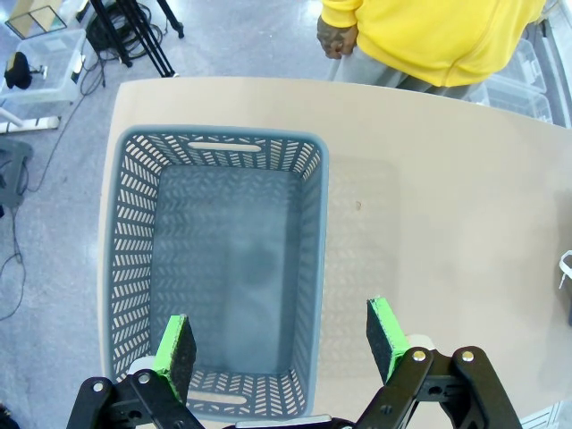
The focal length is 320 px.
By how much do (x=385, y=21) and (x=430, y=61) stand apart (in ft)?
0.381

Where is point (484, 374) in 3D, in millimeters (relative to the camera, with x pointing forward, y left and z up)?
(78, -61, -48)

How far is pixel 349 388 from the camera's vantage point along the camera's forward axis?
16.43 inches

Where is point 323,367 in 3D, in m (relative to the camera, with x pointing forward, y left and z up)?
(0.419, -0.054, -0.211)

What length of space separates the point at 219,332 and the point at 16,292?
156.7 cm

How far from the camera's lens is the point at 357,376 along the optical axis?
42.0 centimetres

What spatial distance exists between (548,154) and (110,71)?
1754 millimetres

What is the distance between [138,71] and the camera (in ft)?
4.421

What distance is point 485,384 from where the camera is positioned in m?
0.073

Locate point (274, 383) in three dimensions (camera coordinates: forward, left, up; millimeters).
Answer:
(382, 14, -216)

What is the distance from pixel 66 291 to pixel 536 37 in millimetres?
3287

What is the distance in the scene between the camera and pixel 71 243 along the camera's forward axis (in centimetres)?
127.0

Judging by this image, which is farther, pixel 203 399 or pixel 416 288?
pixel 416 288

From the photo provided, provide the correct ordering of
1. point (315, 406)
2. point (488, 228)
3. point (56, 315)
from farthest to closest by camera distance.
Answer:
point (56, 315), point (488, 228), point (315, 406)

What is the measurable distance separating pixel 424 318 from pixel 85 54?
1848mm

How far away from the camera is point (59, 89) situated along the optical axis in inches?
46.72

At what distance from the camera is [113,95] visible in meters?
1.333

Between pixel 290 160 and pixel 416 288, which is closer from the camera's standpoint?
pixel 290 160

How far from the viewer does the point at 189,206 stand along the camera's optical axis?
42.7 cm

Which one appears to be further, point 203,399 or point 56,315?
point 56,315

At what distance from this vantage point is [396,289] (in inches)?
17.09

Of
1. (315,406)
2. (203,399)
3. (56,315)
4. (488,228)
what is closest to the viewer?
(203,399)

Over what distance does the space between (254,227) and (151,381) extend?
342 mm
